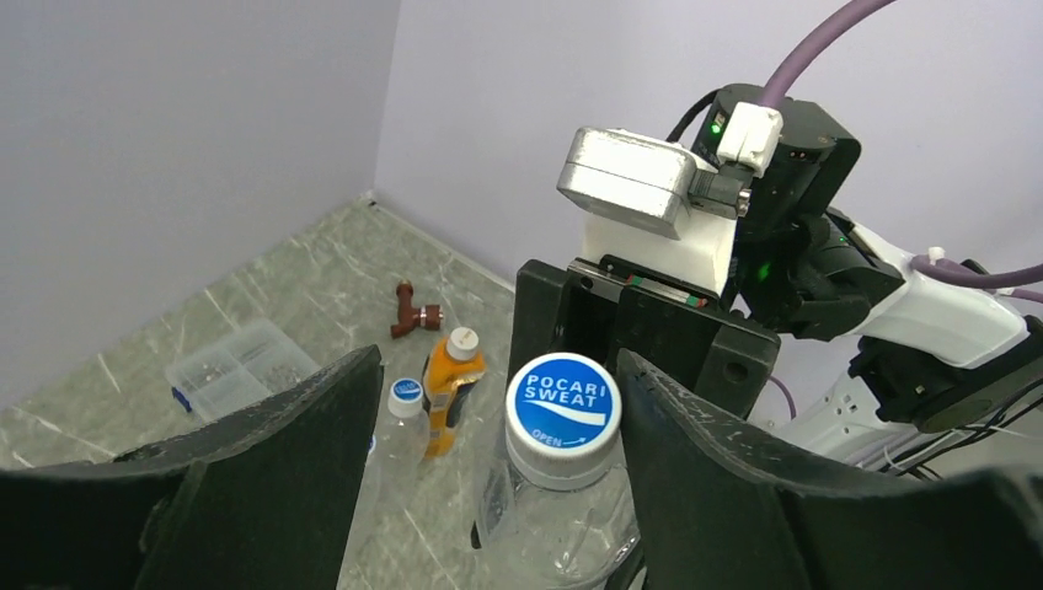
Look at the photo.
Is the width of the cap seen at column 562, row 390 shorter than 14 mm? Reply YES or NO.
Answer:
NO
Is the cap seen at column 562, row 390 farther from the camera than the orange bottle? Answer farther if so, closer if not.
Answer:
closer
